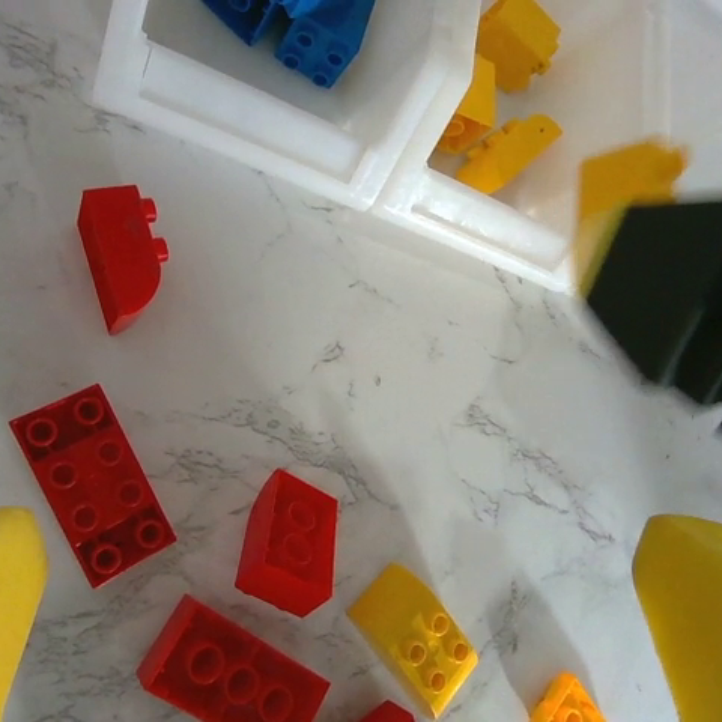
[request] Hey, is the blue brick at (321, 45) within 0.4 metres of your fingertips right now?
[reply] yep
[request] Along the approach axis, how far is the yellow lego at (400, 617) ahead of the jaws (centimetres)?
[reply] 9.5 centimetres
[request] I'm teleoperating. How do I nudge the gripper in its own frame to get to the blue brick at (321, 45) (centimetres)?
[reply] left by 1.1 centimetres, up by 6.5 centimetres, forward by 23.8 centimetres
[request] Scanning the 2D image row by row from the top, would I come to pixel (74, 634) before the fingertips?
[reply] nope
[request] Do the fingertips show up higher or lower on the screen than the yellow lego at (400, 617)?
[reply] higher
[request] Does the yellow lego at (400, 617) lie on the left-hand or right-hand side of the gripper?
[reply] right
